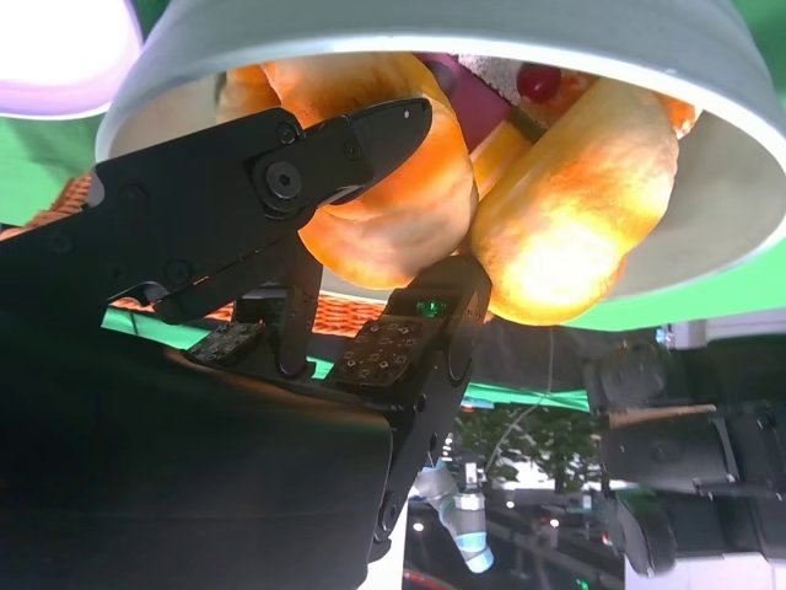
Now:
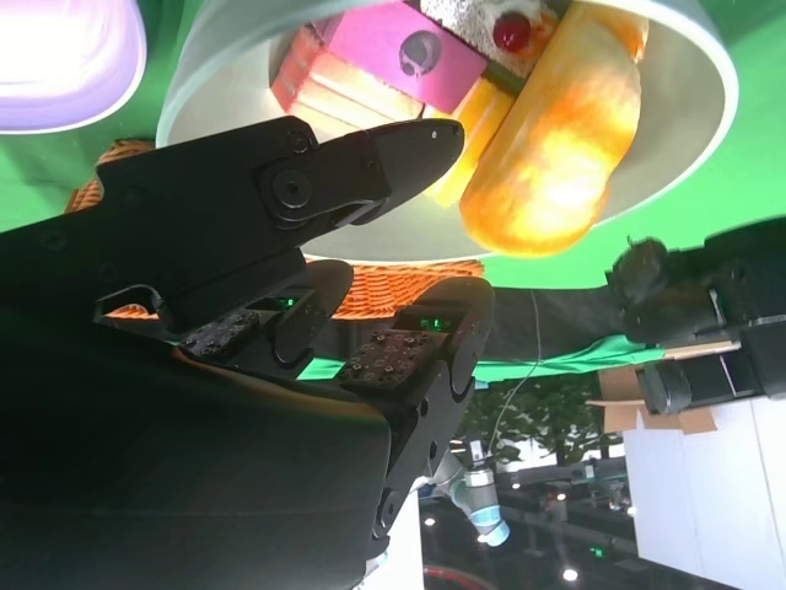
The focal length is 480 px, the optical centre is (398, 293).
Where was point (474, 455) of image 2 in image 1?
[468, 477]
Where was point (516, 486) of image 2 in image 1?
[510, 504]
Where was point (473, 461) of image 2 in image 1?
[466, 483]
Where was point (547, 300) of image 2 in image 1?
[564, 332]
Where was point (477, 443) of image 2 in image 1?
[472, 465]
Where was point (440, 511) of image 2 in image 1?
[430, 518]
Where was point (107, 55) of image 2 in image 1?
[107, 50]
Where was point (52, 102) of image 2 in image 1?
[49, 91]
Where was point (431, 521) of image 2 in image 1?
[420, 527]
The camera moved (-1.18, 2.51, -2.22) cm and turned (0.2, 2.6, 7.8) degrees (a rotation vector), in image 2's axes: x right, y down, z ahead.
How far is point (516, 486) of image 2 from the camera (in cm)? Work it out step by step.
Match in image 1: (510, 504)
Lens distortion: small
Corrected for the turn = (510, 504) rotated by (-0.2, -2.6, -7.8) degrees = (515, 488)
Parallax in y = 488 - 486 = 2 px, too small to triangulate
Depth by eye ≈ 534.1 cm
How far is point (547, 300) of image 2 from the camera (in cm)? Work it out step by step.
Match in image 1: (564, 332)
Lens distortion: small
Corrected for the turn = (564, 332) rotated by (-0.2, -2.6, -7.8) degrees = (544, 312)
Parallax in y = 312 - 300 = 12 px
Pixels from centre = 312 - 293 = 19 px
Depth = (focal length * move down - pixels from centre * move ahead) / parallax = (480 * 2.51 - 19 * (-2.22)) / 12 = (1204.8 - (-42.18)) / 12 = 1246.98 / 12 = 103.9 cm
